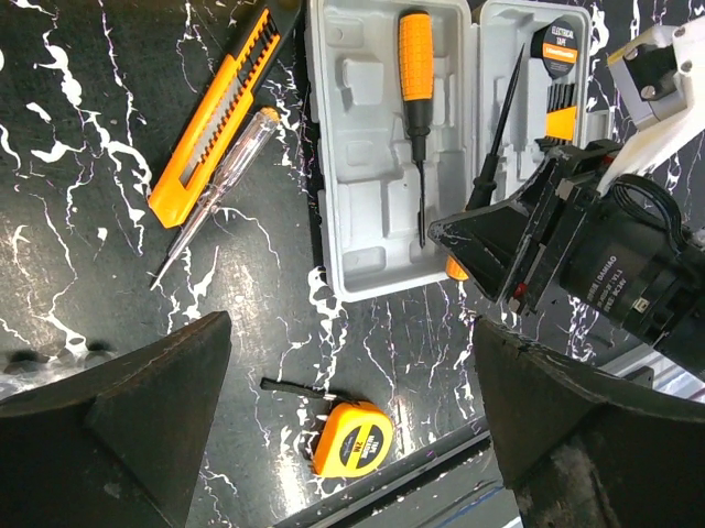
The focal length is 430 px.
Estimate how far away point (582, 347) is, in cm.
48.9
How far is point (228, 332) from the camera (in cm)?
14.8
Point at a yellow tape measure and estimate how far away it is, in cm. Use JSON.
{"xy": [354, 446], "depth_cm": 33.9}
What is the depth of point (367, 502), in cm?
39.3
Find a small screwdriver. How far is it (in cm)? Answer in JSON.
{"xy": [414, 22], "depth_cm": 28.1}
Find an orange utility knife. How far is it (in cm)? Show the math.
Pixel: (270, 21)
Edges: (203, 98), (244, 119)
Apparent size = √((244 − 203)² + (119 − 98)²) = 46 px
Real size ≈ 2.5 cm
Distance from the camera = focal length × real size ÷ apparent size = 430 × 2.5 ÷ 46 = 23.4 cm
